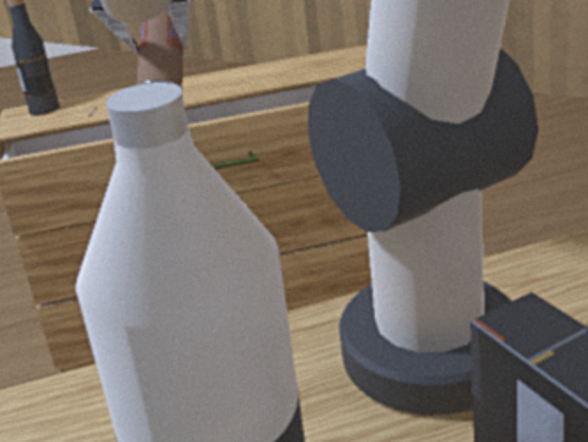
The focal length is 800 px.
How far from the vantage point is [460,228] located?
0.540m

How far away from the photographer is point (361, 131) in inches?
19.55

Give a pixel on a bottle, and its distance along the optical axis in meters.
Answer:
(205, 398), 0.333 meters

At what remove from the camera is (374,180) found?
1.656ft

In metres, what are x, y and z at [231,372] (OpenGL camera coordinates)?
(-0.025, -0.061, -0.333)

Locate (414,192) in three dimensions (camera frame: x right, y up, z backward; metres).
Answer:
(0.074, 0.018, -0.492)

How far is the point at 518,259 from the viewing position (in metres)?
0.735

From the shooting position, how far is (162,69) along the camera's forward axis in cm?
90.7

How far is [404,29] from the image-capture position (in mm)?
454

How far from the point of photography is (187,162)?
31.8 cm

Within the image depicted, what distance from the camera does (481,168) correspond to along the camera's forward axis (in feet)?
1.689
